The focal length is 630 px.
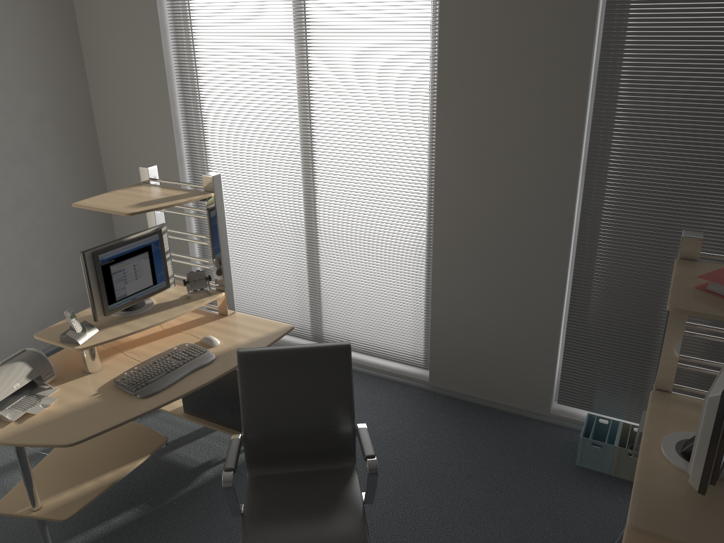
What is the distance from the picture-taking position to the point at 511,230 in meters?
3.56

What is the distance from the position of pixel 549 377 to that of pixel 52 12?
13.6 ft

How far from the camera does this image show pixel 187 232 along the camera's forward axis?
361 cm

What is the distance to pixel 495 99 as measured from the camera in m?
3.35

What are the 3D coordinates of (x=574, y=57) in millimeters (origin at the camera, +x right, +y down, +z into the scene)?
(1050, -1057, 3098)

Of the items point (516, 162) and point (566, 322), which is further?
point (566, 322)

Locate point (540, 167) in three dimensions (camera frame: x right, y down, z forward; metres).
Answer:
(0.96, -0.56, 3.37)

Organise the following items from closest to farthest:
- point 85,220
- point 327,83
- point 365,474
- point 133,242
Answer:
point 133,242 < point 365,474 < point 327,83 < point 85,220

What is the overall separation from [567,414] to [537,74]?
2.02m

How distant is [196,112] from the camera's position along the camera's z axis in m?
4.41

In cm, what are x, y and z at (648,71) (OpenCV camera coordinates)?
(139, -97, 303)

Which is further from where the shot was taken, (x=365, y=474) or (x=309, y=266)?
(x=309, y=266)

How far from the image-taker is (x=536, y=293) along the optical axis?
143 inches

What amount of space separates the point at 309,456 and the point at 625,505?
1.69 metres

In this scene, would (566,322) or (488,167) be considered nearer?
(488,167)

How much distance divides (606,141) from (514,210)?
23.5 inches

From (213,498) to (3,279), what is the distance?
91.5 inches

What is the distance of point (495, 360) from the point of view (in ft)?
12.8

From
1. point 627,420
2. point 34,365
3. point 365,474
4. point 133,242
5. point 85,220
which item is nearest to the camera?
point 34,365

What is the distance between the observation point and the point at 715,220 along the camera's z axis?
3120 mm

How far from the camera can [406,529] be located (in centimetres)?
309

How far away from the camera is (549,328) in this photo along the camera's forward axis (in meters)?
3.67

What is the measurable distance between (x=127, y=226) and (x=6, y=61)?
4.78 ft
